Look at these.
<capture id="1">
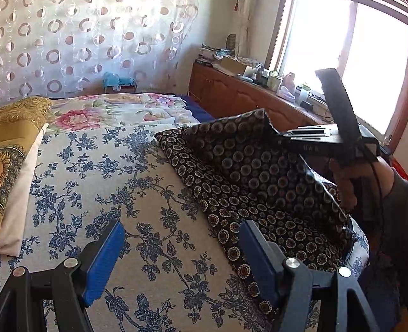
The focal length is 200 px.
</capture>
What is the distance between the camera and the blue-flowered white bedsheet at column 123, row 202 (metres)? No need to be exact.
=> 0.23m
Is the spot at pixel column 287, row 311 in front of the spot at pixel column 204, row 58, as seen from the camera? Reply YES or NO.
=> YES
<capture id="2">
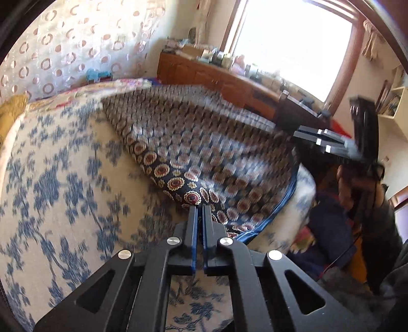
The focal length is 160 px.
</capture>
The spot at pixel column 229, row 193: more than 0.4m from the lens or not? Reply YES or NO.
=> NO
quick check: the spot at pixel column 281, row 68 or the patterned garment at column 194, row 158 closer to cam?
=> The patterned garment at column 194, row 158
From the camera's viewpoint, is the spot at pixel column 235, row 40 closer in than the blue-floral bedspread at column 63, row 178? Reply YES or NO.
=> NO
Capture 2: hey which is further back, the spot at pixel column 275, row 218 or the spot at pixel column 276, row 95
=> The spot at pixel column 276, row 95
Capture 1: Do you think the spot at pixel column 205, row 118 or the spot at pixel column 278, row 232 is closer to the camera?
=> The spot at pixel column 278, row 232
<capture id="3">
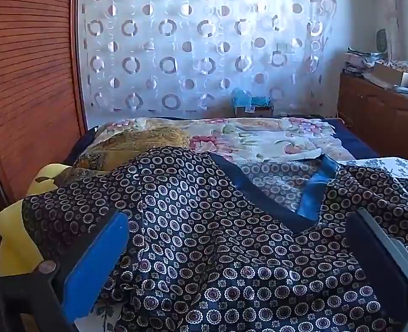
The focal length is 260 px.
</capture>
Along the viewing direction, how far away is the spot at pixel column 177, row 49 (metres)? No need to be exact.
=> 1.92m
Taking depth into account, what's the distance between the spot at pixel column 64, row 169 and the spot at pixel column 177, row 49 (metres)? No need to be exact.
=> 1.63m
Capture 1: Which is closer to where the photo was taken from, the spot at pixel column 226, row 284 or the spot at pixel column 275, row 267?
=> The spot at pixel column 275, row 267
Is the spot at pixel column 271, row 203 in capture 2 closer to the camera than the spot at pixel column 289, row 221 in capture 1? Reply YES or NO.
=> YES
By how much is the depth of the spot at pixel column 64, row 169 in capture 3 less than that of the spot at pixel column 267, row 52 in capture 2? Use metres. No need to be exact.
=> 0.62m
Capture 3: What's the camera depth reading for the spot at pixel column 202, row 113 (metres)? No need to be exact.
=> 2.14m
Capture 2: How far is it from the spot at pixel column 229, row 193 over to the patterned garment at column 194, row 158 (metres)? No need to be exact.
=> 0.07m
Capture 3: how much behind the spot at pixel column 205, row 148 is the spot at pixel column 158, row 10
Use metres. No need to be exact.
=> 0.62m
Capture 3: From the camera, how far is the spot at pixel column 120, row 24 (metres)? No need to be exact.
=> 1.81m
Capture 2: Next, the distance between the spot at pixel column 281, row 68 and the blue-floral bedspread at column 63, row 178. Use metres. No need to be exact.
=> 1.84m
